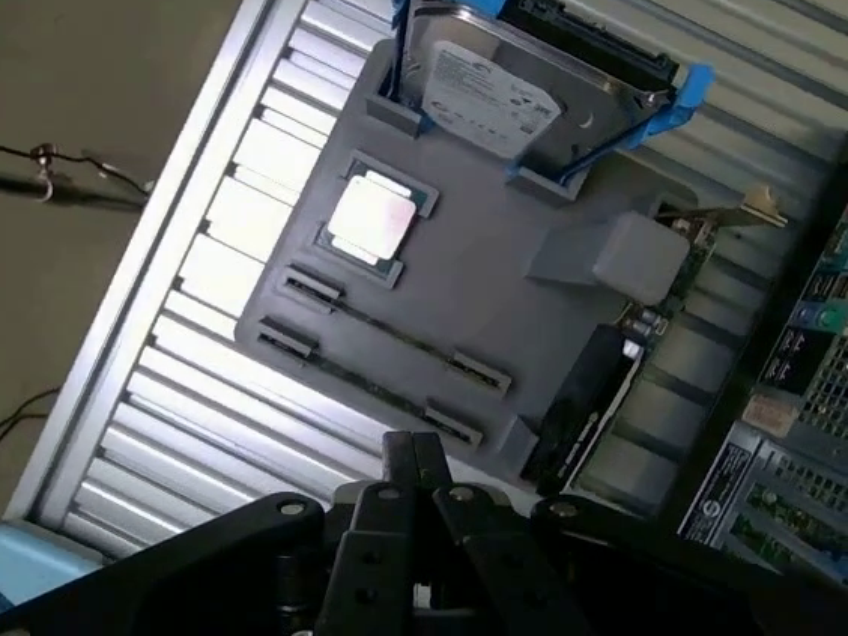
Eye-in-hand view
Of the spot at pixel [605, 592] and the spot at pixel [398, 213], the spot at pixel [605, 592] is higher.
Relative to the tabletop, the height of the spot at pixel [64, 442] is 0.0 cm.
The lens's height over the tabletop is 36.9 cm.
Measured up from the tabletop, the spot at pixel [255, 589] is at 27.5 cm.
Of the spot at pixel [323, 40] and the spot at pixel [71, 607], the spot at pixel [323, 40] is lower.
